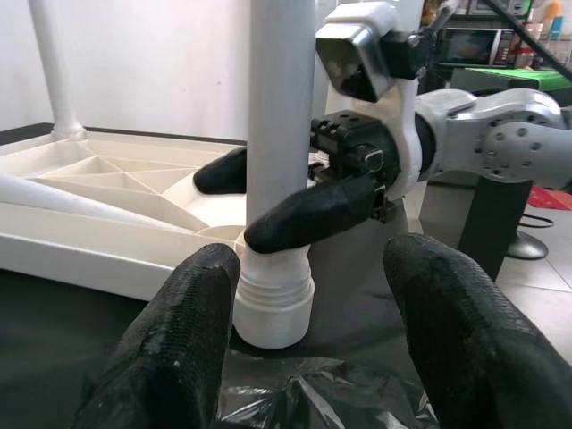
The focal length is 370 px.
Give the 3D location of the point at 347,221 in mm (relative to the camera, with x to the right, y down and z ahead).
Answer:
(33, 3, 201)

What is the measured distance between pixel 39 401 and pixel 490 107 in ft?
1.107

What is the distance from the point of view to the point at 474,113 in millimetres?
255

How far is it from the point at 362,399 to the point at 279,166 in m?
0.147

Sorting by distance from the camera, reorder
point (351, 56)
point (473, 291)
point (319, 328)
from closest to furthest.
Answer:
point (473, 291) → point (351, 56) → point (319, 328)

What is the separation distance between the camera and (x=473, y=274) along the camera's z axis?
71mm

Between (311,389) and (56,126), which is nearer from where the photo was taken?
(311,389)

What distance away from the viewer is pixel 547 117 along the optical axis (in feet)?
0.789

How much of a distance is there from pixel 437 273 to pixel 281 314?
0.182 meters

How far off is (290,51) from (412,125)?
0.085 m

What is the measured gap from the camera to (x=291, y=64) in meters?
0.187

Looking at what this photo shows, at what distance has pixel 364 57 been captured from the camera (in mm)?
190

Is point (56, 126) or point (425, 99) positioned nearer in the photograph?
point (425, 99)

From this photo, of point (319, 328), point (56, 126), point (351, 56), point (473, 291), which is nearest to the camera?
point (473, 291)

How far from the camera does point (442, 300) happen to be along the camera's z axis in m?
0.070

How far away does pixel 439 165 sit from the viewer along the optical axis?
0.271 m

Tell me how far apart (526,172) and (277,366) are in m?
0.218

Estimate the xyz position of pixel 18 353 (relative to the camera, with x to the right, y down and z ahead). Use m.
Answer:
(-0.175, 0.090, 0.240)

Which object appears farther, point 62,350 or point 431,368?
point 62,350

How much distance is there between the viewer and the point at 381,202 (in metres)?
0.221

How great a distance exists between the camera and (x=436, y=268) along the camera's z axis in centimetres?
7.6

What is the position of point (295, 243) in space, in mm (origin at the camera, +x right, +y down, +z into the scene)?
(4, 14, 190)

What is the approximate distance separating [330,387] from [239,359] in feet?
0.200
